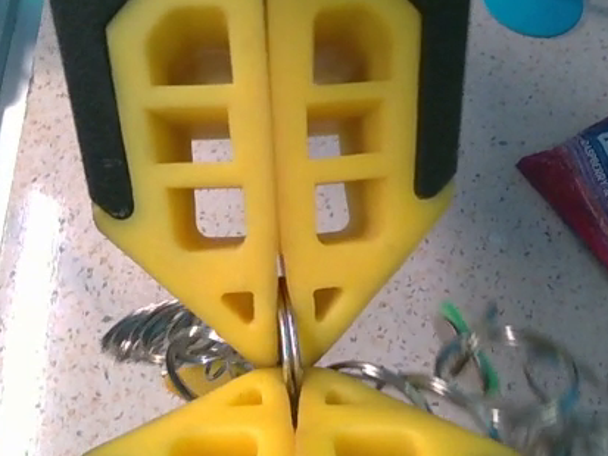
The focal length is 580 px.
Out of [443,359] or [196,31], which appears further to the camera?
[443,359]

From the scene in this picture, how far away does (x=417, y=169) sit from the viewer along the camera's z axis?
0.271ft

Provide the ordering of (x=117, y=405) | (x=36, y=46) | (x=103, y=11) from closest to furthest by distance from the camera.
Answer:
(x=103, y=11)
(x=117, y=405)
(x=36, y=46)

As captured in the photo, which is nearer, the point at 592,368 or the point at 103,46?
the point at 103,46

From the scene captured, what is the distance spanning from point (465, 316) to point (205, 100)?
0.275 metres

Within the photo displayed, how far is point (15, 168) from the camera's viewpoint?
1.075ft

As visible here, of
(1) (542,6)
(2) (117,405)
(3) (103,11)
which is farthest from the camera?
(1) (542,6)

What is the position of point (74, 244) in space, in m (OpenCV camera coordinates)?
(-0.127, 0.009, 0.316)

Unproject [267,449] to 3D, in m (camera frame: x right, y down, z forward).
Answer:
(-0.004, 0.025, 0.068)

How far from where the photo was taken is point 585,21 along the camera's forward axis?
39.7 centimetres

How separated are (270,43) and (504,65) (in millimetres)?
346

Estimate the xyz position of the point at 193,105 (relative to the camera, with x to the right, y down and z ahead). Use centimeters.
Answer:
(-1.5, -1.6, 7.6)

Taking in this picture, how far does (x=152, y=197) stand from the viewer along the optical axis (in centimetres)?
8.0

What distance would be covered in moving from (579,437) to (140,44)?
12.40 inches

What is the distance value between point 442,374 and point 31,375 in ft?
0.695

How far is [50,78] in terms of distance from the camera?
34.8 cm

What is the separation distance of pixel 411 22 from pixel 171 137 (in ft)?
0.121

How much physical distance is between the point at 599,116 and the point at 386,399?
1.169 ft

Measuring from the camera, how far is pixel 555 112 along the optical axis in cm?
37.1

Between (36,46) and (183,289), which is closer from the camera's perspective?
(183,289)

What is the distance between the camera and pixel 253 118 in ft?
0.251

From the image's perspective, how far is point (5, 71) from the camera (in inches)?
13.82

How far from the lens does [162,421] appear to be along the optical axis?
0.074 metres
